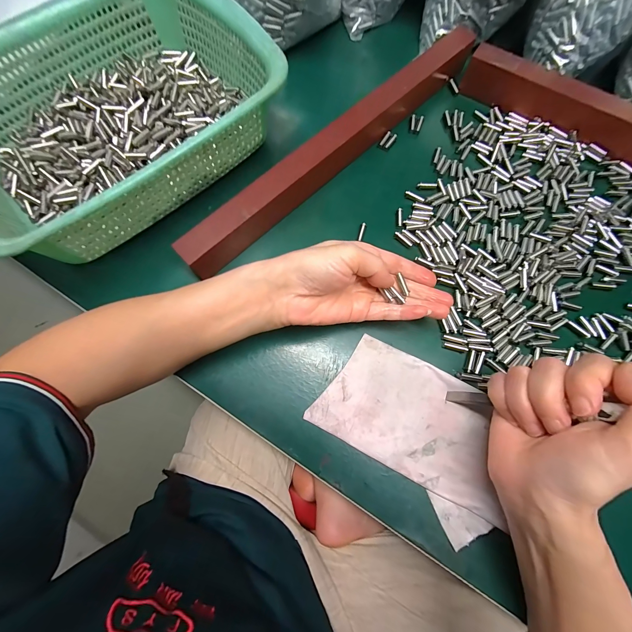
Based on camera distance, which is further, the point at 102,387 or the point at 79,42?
the point at 79,42

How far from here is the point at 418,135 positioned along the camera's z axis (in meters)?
0.318

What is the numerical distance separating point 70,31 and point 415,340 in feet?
1.469

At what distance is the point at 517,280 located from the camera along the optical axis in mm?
265

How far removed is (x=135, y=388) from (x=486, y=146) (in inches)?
16.62

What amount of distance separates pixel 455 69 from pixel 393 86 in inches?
4.28

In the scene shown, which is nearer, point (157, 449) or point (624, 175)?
point (624, 175)

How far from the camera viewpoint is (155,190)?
24.0 cm

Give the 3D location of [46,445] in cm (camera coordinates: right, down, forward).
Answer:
(-16.8, 8.1, 17.4)

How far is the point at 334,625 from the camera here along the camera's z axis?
330 mm

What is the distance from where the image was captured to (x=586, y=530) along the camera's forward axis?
15.0cm

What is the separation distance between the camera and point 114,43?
0.297 m

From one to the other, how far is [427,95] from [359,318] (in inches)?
11.52

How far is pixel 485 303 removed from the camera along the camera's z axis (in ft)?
0.844

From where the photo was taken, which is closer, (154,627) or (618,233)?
(154,627)

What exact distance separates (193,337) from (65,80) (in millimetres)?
322

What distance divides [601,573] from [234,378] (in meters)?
0.260

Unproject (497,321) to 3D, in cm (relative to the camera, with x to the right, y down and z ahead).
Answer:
(16.6, 0.5, 25.6)

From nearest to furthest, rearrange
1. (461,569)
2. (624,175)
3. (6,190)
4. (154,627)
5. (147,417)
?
1. (154,627)
2. (461,569)
3. (6,190)
4. (624,175)
5. (147,417)

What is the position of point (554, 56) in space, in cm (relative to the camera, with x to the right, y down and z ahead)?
(25.8, -28.1, 30.2)

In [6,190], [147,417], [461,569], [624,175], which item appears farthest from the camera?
[147,417]

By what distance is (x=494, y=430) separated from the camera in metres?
0.202

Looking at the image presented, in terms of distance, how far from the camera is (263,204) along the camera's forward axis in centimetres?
25.0
